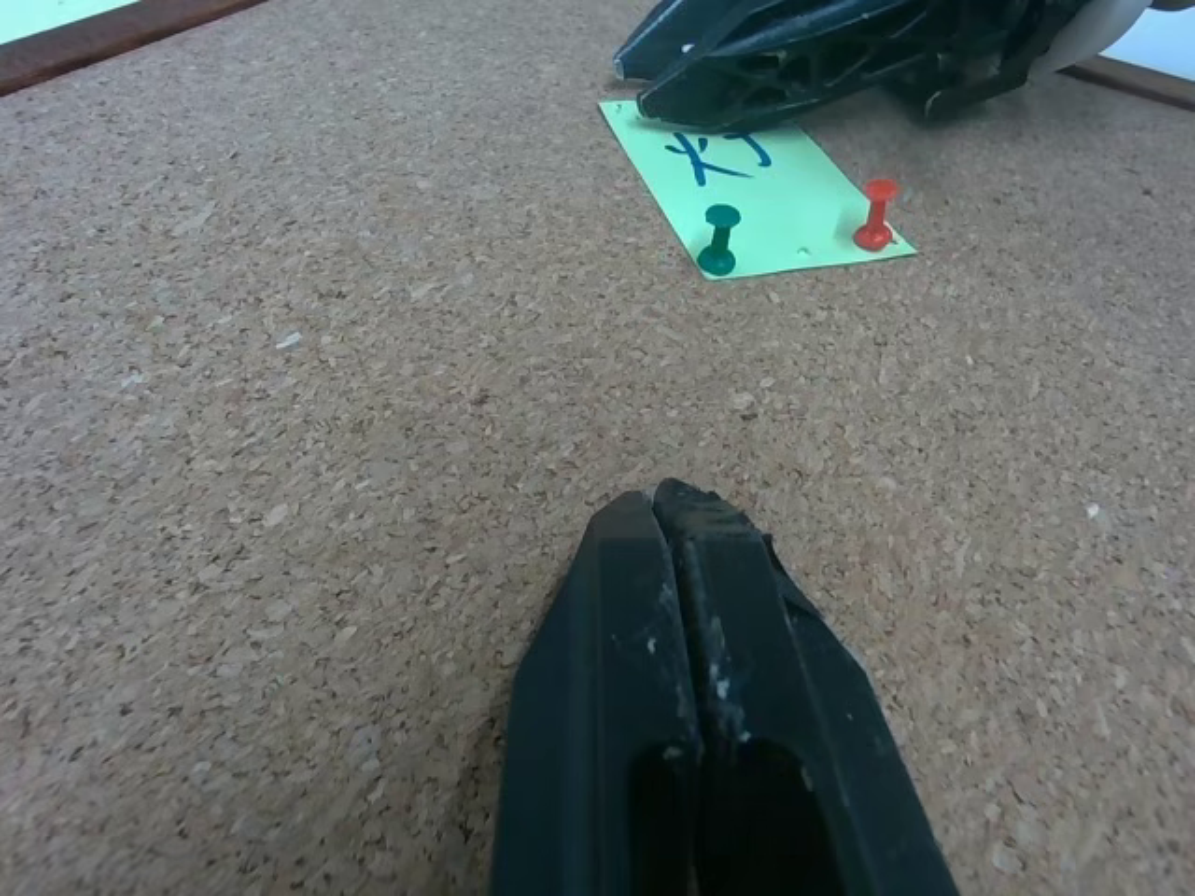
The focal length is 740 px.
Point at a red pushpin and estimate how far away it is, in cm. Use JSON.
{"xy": [872, 234], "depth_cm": 15.6}
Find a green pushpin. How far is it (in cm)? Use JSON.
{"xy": [716, 260], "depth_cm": 14.7}
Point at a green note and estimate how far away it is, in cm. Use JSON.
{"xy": [803, 213], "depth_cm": 16.3}
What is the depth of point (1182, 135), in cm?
21.1
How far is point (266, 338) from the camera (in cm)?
12.3
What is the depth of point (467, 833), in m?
0.080
